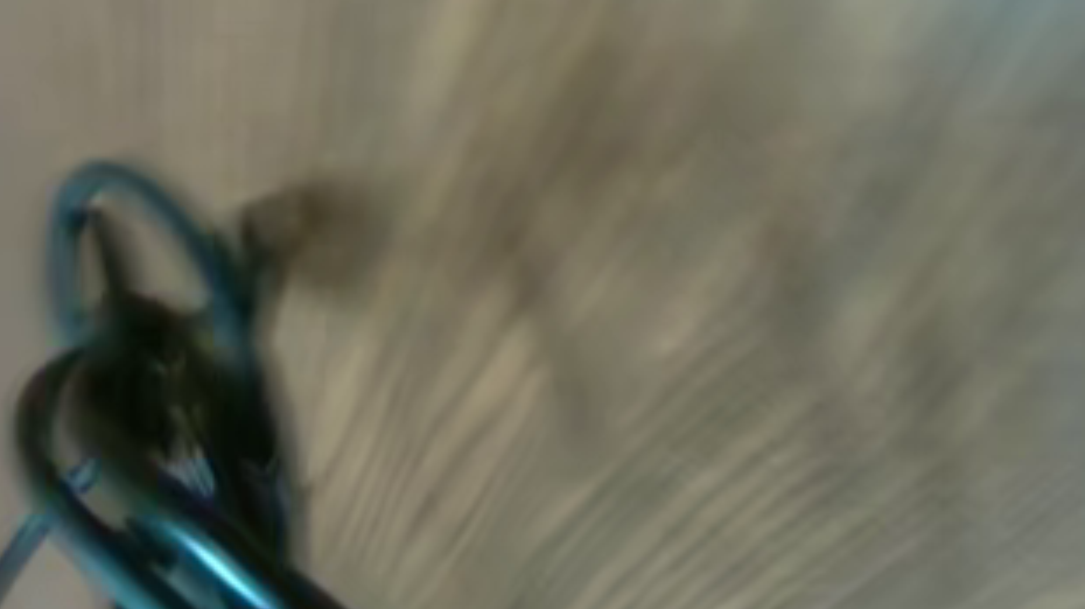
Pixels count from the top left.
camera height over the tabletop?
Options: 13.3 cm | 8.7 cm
13.3 cm
